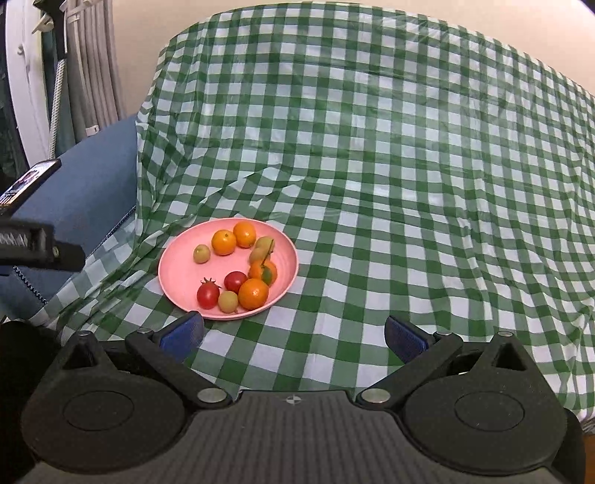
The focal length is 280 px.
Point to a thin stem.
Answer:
(266,257)

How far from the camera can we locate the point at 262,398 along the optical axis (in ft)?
0.18

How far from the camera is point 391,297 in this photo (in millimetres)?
367

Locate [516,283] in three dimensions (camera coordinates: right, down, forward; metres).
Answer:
(0.397, 0.062, 0.378)

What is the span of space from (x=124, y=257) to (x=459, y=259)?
0.55 meters

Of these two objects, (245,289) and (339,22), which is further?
(339,22)

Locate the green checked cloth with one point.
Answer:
(390, 185)

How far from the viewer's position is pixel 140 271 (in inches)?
14.10

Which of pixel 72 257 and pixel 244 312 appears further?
pixel 244 312

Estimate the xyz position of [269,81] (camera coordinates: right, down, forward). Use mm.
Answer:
(-64, -406, 587)

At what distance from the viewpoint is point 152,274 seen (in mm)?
369

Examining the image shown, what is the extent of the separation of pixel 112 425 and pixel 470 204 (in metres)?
0.66

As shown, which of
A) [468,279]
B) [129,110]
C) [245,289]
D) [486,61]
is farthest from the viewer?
[129,110]

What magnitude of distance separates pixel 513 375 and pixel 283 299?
321 mm

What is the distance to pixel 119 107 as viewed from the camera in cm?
84.9

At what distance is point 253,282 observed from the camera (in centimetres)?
32.9

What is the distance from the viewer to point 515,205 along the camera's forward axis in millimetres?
489

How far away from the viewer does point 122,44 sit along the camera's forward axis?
69.4 centimetres

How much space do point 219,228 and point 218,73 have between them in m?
0.43
